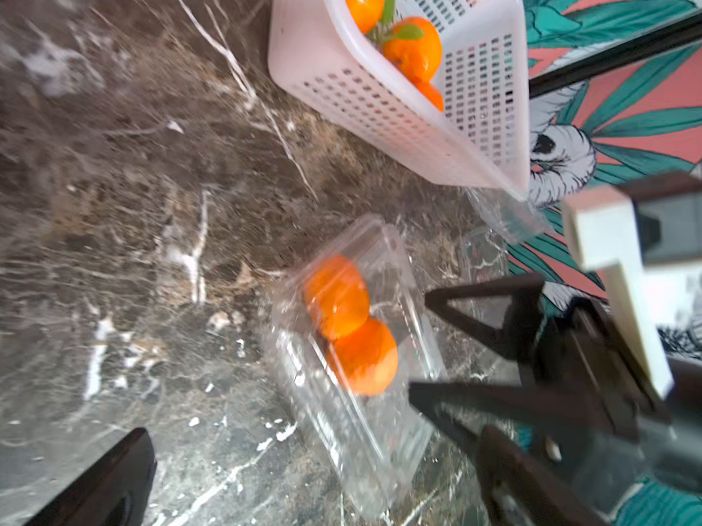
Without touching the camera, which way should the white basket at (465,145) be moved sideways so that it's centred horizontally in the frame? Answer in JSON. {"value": "left"}
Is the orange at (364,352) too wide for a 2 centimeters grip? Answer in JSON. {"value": true}
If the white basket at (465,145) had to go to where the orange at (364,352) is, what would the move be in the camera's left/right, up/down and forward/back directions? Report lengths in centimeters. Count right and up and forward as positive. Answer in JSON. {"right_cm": -8.1, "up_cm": -15.1, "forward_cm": -0.9}
